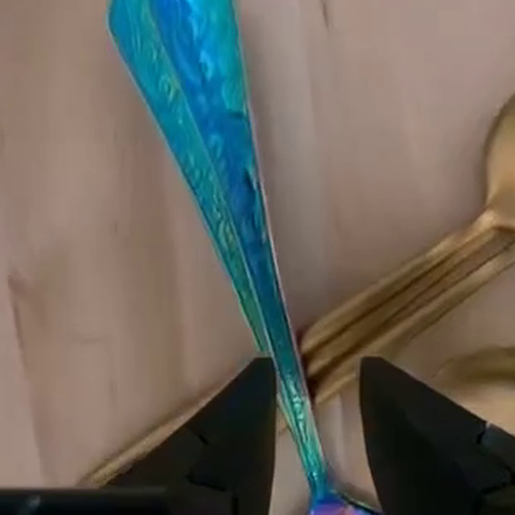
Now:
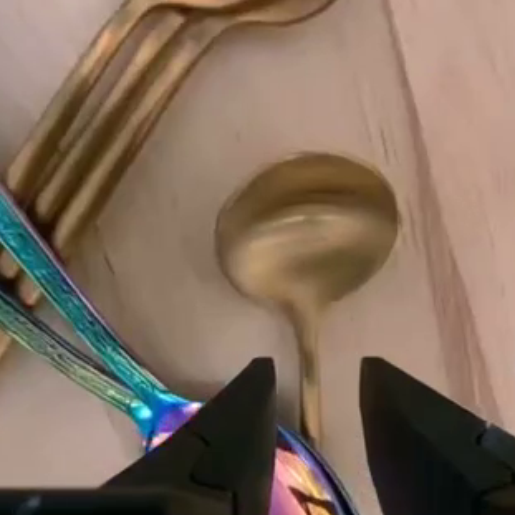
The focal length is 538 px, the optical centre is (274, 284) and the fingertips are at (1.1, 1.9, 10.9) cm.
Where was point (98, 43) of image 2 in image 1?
[438, 245]
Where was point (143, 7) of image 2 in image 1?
[485, 226]
